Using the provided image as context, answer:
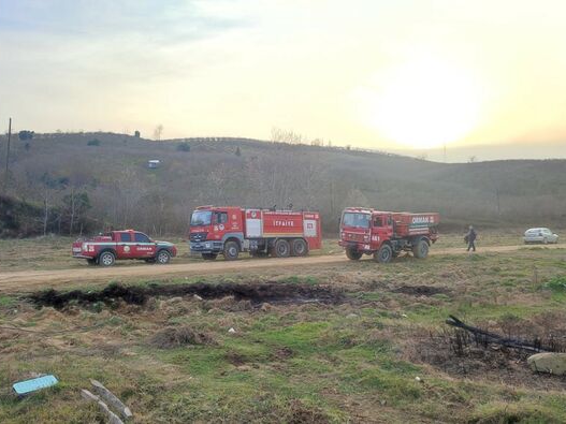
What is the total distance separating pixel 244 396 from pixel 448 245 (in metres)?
38.3

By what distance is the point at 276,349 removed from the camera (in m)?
10.4

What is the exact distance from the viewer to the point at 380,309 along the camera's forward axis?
1472cm

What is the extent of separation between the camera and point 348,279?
809 inches

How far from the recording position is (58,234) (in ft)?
149

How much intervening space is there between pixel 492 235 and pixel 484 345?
5418cm

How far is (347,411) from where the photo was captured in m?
7.39

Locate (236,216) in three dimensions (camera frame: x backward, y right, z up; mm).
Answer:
(-30890, -2496, -235)

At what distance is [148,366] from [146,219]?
1744 inches

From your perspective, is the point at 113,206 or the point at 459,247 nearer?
the point at 459,247

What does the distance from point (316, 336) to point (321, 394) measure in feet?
11.1

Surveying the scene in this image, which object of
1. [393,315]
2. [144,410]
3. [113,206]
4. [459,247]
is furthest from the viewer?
[113,206]

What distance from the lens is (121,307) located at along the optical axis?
48.9 ft

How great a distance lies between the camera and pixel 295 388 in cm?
815

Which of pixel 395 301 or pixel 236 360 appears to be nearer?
pixel 236 360

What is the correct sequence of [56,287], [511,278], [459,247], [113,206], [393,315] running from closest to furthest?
[393,315] < [56,287] < [511,278] < [459,247] < [113,206]

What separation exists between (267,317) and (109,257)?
15.5 meters

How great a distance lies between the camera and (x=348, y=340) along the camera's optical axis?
10.9 m

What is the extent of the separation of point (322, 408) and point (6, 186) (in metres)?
50.0

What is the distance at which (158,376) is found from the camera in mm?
8397

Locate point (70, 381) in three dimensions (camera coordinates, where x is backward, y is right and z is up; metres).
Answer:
(-7.88, -2.96, -2.36)

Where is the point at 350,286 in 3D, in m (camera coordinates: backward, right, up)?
(-18.89, 2.20, -2.42)

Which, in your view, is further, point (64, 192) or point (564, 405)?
point (64, 192)
